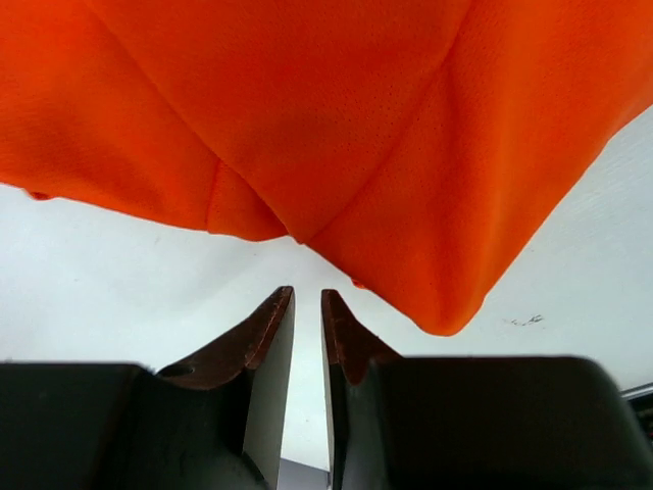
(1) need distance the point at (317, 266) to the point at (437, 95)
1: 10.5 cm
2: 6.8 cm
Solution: 1
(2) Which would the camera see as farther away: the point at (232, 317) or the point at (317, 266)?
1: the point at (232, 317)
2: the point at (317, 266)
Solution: 1
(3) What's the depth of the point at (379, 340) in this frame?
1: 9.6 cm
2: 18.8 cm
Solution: 1
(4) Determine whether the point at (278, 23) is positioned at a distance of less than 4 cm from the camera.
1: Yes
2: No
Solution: 2
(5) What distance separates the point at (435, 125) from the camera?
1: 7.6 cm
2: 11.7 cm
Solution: 2
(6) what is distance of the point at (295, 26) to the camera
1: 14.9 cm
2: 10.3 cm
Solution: 2
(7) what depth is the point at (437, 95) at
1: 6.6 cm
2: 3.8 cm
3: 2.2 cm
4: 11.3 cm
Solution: 4
